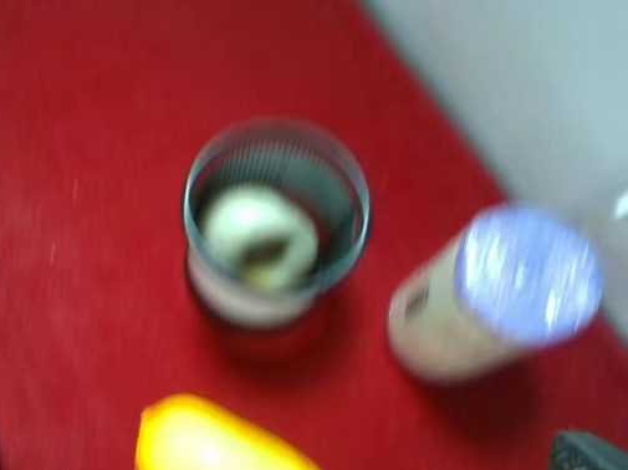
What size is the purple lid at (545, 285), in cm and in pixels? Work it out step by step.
True size ≈ 6.4 cm
Endpoints: (462, 244), (596, 311)
Apparent size = √((596 - 462)² + (311 - 244)²) = 150 px
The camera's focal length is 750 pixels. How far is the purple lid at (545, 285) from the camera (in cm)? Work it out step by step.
Depth = focal length · true size / apparent size = 750 · 6.4 / 150 = 32.0 cm
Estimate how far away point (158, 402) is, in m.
0.411
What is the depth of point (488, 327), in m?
0.325
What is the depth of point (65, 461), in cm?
40.0
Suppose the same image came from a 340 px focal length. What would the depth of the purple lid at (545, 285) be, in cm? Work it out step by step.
Depth = focal length · true size / apparent size = 340 · 6.4 / 150 = 14.5 cm
